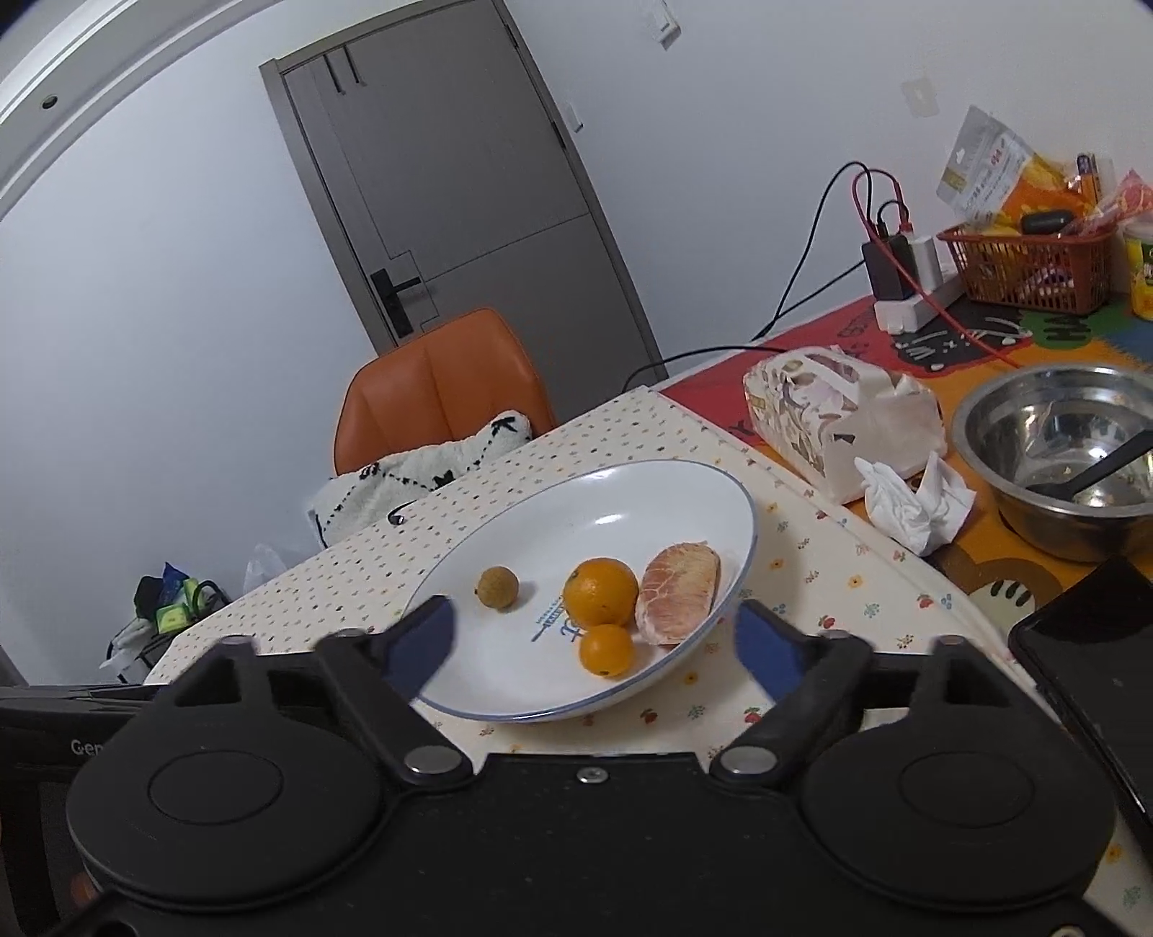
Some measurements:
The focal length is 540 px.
- If the photo were cut vertically halfway between the tissue pack at 840,419 and the small kumquat at 607,649, would the small kumquat at 607,649 be on the left or right piece?
(A) right
(B) left
- B
- So that the arms' paths don't cross, which object should the right-hand arm in the image handle, the brown longan at 498,588 or the tissue pack at 840,419?
(A) the tissue pack
(B) the brown longan
- A
